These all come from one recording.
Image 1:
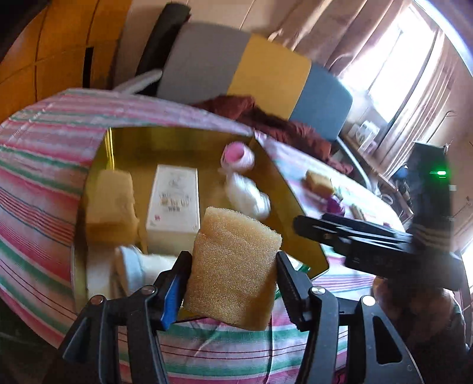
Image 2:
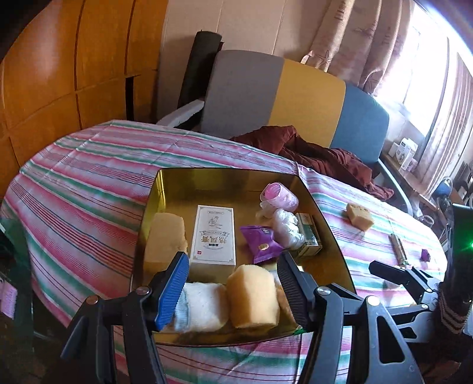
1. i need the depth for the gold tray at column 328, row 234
25.8 cm.
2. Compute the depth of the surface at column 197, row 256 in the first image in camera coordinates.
9.8 cm.
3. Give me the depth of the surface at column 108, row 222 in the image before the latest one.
12.8 cm.
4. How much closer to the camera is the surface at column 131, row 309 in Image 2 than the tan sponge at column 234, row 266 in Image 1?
3.8 cm.
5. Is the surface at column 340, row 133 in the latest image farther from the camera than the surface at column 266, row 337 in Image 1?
Yes.
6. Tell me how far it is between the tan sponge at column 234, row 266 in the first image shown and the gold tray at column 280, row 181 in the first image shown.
21.2 cm.
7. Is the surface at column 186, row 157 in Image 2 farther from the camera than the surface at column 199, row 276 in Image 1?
Yes.
